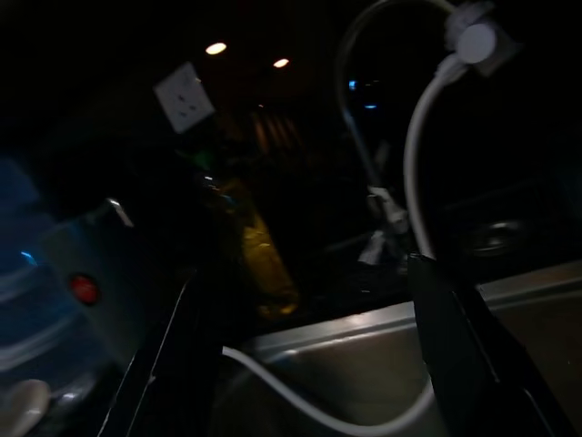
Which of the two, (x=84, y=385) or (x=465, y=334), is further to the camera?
(x=84, y=385)

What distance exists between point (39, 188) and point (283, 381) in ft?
1.658

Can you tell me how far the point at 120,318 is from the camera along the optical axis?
0.451m

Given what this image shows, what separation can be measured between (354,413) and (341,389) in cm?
3.6

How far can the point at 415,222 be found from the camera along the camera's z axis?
1.269 feet

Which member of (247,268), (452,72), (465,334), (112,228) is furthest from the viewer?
(247,268)

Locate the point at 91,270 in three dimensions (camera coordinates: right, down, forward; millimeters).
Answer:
(-241, 74, 441)

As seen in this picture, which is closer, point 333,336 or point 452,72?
point 452,72

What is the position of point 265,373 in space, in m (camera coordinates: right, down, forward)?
(-0.030, 0.206, 0.457)

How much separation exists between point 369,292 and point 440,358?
1.332 feet

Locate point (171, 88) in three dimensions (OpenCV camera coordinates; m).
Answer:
(-0.185, -0.189, 0.569)

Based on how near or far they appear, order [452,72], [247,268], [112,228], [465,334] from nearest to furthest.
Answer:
1. [465,334]
2. [452,72]
3. [112,228]
4. [247,268]

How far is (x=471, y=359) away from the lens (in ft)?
0.225

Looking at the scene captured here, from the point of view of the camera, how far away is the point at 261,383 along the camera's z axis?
1.526 ft

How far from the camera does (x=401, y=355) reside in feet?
1.381

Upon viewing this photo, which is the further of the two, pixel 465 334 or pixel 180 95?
pixel 180 95

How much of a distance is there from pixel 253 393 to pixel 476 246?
331 millimetres

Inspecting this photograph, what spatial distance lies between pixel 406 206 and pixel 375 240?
56 millimetres

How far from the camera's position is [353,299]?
0.477 metres

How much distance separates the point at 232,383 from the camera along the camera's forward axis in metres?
0.467

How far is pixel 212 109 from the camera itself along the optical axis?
0.555 m

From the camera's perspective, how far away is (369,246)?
0.428 meters

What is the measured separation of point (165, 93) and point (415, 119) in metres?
0.407
